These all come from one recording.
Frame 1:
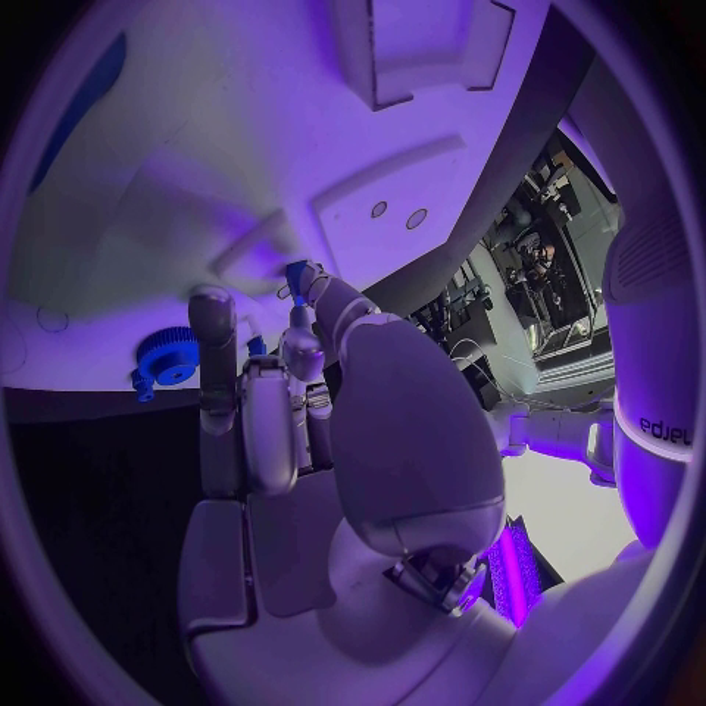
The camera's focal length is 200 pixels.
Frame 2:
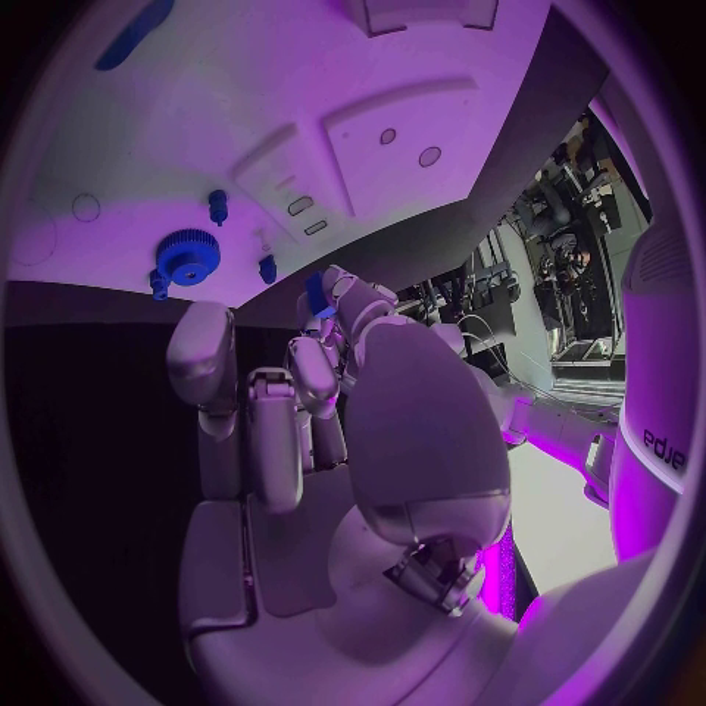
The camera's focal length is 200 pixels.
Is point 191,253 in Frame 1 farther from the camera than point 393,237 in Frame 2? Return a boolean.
False
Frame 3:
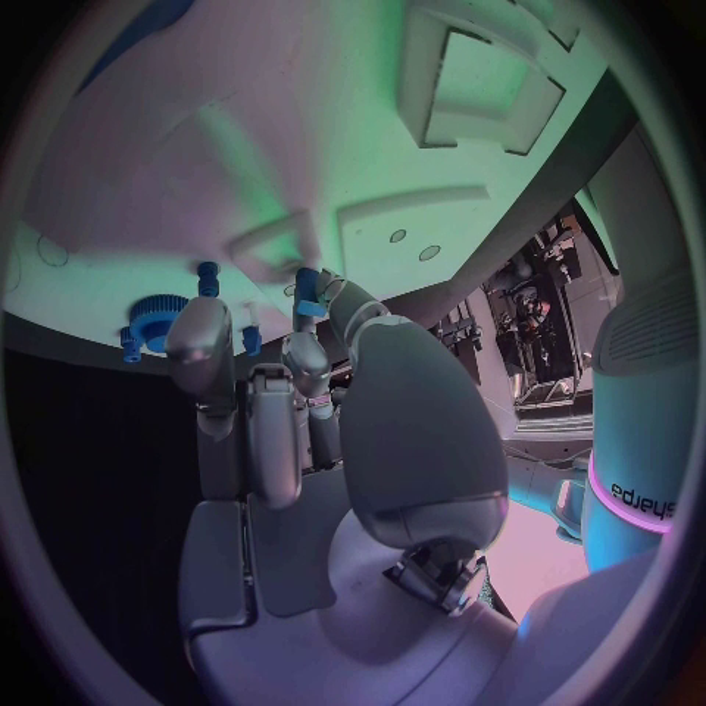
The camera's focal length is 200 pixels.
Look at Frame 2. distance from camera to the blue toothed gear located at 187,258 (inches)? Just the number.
4.9
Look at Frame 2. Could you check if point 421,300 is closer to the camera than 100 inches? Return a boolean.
True
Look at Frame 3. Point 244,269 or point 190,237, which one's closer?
point 190,237
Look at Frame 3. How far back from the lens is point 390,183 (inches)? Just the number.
3.7
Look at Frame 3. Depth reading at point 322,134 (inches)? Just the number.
2.4
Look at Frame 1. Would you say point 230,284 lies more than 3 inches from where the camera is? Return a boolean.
True
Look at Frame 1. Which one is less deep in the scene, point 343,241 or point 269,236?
point 269,236
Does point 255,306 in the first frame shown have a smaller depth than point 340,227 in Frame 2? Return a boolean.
True
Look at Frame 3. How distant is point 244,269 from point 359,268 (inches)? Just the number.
3.5
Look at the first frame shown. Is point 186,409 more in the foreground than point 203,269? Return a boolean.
False
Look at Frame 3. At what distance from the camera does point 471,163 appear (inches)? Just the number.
3.4
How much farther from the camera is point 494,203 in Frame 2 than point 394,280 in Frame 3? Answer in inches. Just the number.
1.8
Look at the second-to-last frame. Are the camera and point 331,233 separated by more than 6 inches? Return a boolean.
True
